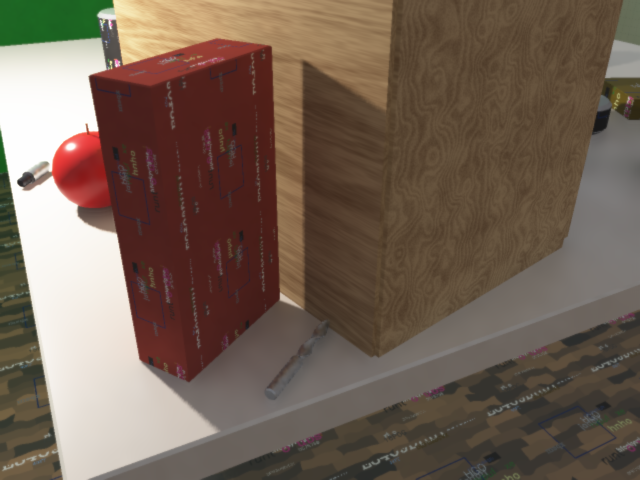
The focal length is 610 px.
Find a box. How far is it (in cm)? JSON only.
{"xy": [192, 195], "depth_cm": 32.1}
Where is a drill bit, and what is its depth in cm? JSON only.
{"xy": [295, 362], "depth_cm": 36.7}
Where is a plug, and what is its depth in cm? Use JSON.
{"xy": [33, 173], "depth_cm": 60.1}
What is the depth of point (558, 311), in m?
0.428
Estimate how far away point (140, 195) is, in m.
0.311
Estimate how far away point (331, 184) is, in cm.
35.8
